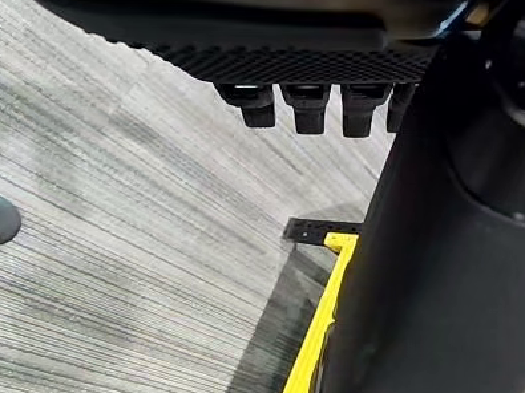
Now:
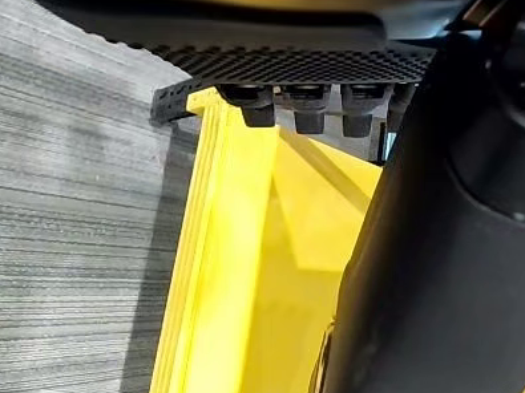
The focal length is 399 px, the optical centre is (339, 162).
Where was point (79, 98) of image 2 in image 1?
[243, 212]
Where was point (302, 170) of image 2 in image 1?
hidden
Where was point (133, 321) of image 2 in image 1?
out of view
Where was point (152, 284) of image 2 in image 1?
[239, 376]
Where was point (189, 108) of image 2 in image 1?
[324, 241]
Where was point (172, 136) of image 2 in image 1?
[288, 252]
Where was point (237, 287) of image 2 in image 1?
out of view
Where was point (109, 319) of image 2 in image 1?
out of view
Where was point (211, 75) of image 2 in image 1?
on the gripper
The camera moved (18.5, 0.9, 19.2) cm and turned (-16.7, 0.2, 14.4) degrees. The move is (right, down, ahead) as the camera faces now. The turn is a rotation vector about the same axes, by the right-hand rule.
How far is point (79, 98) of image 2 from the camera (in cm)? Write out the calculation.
Same point in image 1: (243, 212)
Lens distortion: small
Without the rotation = (243, 212) rotated by (16.7, -0.2, -14.4) degrees = (243, 119)
Disparity in x = 243 − 79 = 164 px
Pixels from centre = 243 − 339 = -96 px
Depth = (focal length × move right − pixels from centre × move ahead) ÷ disparity = (399 × 18.5 − (-96) × 19.2) ÷ 164 = (7381.5 − (-1843.2)) ÷ 164 = 9224.7 ÷ 164 = 56.2 cm
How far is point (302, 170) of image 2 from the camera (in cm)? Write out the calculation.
Same point in image 1: hidden, so can't triangulate
Estimated depth ≈ 57.0 cm
